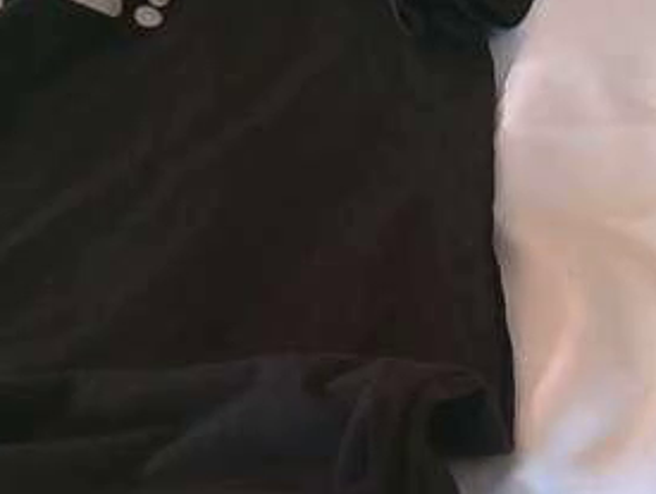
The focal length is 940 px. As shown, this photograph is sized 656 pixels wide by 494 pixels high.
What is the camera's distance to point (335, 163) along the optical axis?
0.379m

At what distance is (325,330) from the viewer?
313 mm

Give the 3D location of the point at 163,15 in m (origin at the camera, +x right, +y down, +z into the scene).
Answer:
(-0.085, -0.119, 0.500)

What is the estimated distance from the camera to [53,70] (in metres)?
0.475

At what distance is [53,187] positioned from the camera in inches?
16.25

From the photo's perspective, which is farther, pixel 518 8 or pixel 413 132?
pixel 518 8

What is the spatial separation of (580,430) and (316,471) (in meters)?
0.076

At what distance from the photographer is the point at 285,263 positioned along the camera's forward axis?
1.127ft

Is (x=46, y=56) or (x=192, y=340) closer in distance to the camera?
(x=192, y=340)

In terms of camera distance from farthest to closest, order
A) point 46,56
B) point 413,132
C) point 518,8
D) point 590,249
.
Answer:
point 46,56 > point 518,8 > point 413,132 > point 590,249

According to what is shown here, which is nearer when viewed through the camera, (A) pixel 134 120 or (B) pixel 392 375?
(B) pixel 392 375

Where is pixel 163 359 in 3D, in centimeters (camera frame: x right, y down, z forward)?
(-5.6, 3.8, 31.8)

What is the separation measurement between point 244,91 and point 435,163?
0.372 feet

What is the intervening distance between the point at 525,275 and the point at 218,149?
0.157 metres

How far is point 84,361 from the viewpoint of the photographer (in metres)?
0.323

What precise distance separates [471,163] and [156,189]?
13.2 cm

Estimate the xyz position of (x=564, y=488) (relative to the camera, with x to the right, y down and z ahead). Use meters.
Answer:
(0.065, 0.066, 0.250)

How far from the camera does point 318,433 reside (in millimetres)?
259

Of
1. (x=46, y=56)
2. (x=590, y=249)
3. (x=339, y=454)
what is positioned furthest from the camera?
(x=46, y=56)

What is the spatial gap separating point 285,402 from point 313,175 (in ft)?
0.438

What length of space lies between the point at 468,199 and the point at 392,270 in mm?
41

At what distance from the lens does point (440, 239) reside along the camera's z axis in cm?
32.9

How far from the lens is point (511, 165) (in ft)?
1.146
